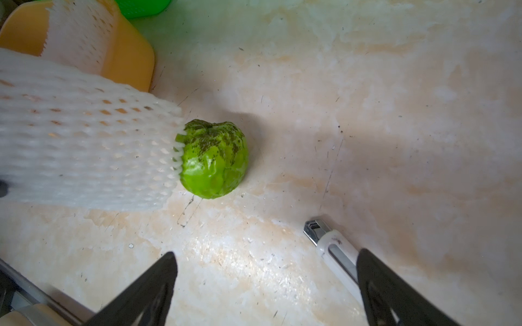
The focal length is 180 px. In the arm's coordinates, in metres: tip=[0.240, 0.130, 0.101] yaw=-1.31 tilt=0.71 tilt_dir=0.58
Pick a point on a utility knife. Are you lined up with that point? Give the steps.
Utility knife: pixel (333, 245)
Where the gripper would land if lowered vertically: (287, 234)
Gap right in the picture: about 0.042 m
Gap up in the picture: about -0.006 m
Picture right, in the arm's axes = (cos(yaw), sin(yaw)) = (cos(-1.31), sin(-1.31)) = (0.258, -0.966)
Picture up, in the arm's axes = (-sin(yaw), cos(yaw)) = (0.966, 0.258)
Move = gap right * picture right + gap up * picture up = 0.042 * (0.258, -0.966) + (-0.006) * (0.966, 0.258) = (0.005, -0.042) m
Target = tip + move = (0.240, 0.130) + (0.005, -0.042) = (0.245, 0.088) m
Length of the move = sqrt(0.005^2 + (-0.042)^2) = 0.042 m
Lined up (within 0.02 m)? 0.042 >= 0.02, so no
